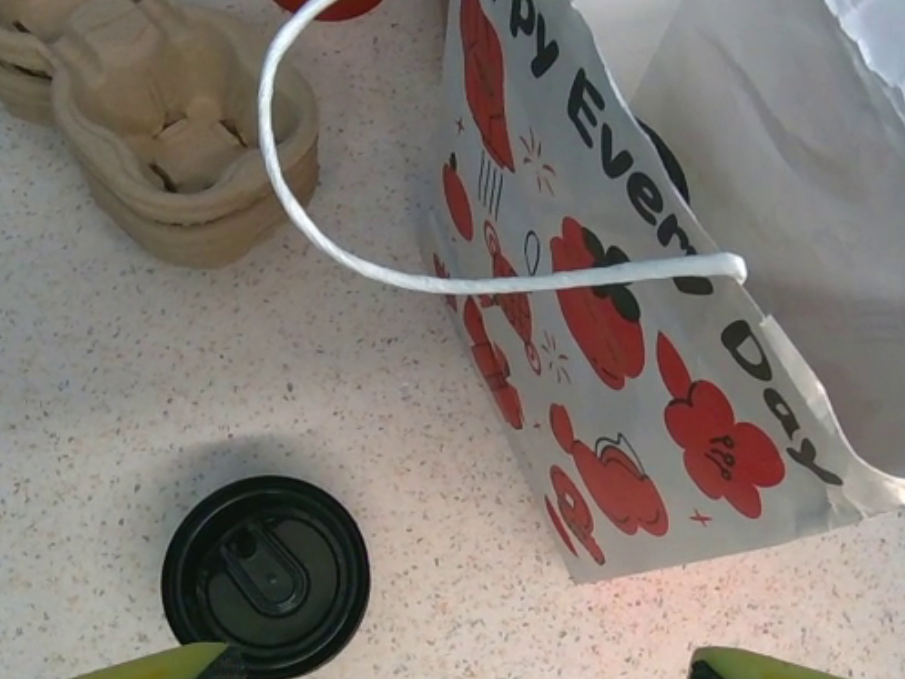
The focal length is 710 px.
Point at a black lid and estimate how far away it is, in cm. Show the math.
Pixel: (266, 567)
Edge pixels: (180, 525), (357, 626)
Size in the image = √((357 − 180)² + (626 − 525)²) = 204 px
Physical size ≈ 9.0 cm
Distance = focal length × physical size / size in the image = 710 × 9.0 / 204 = 31.3 cm
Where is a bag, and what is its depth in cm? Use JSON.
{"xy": [672, 423], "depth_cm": 20.7}
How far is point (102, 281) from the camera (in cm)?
39.6
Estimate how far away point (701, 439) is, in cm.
19.6
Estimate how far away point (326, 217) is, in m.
0.423
